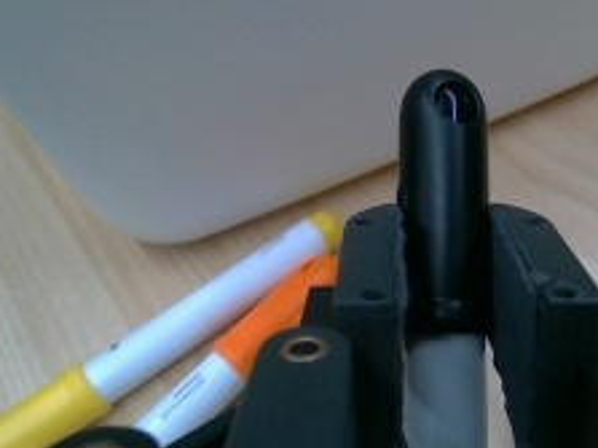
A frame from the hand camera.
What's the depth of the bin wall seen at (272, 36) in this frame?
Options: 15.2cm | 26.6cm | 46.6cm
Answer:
15.2cm
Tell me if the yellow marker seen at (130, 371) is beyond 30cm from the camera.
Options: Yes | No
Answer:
No
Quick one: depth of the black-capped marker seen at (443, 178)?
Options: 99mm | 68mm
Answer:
99mm
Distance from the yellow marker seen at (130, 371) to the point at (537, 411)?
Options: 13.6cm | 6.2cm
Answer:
13.6cm
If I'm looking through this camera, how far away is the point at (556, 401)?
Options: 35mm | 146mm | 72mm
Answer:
72mm
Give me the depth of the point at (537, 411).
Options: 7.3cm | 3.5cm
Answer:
7.3cm
